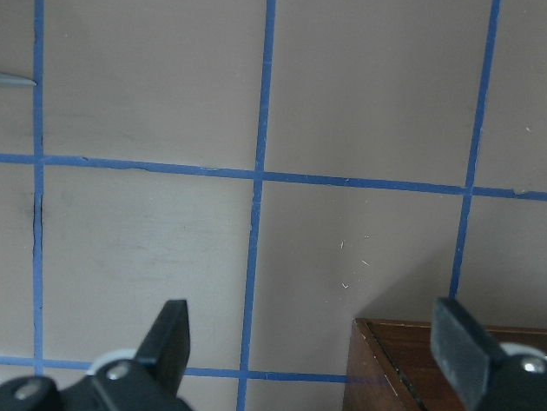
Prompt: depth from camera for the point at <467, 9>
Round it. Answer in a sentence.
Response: I'd say 0.43 m.

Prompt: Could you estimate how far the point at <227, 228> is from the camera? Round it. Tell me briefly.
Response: Somewhere near 0.46 m.

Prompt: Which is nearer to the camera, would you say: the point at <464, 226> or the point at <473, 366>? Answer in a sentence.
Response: That's the point at <473, 366>.

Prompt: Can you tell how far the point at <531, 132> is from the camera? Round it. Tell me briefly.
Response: Close to 0.45 m.

